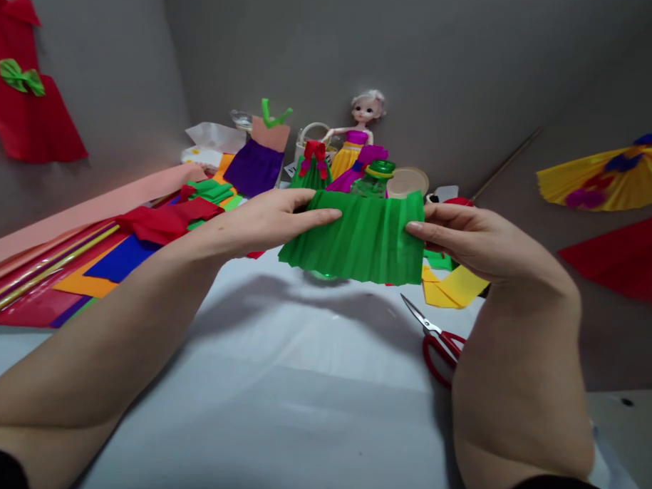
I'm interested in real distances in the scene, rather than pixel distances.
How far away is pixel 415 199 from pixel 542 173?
1.322 ft

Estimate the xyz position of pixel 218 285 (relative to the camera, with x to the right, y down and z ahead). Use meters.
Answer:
(-0.159, 0.081, 0.317)

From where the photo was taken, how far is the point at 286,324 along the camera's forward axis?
0.958 ft

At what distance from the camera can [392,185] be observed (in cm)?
63.0

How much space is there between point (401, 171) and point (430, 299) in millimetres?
428

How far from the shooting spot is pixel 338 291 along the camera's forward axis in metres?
0.358

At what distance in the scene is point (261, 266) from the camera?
1.206 ft

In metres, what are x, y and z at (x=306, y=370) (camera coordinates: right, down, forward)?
(-0.023, 0.191, 0.250)

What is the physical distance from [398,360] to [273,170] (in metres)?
0.510

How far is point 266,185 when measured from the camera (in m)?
0.501

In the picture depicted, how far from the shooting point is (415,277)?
258mm

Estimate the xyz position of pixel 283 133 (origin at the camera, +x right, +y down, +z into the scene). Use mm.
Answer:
(-89, -299, 448)

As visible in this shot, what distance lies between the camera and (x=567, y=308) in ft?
0.613

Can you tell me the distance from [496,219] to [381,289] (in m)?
0.227

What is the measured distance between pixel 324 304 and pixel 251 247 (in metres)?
0.211

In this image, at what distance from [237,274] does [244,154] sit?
367 millimetres

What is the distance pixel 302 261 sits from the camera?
10.59 inches

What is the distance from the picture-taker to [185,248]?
150 mm
